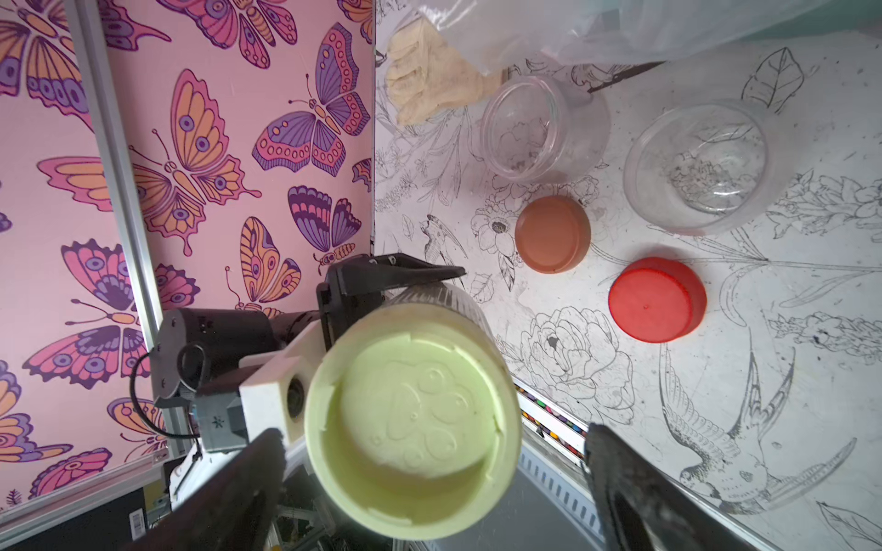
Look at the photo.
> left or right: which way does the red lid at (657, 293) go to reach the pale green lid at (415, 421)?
Left.
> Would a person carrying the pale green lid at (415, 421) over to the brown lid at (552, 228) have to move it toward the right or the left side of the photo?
Right.
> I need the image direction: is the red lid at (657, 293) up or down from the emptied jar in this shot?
Down.
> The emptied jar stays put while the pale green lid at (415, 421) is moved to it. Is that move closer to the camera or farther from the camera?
Farther.
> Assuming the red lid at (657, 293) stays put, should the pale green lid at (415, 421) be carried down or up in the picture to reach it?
Up.
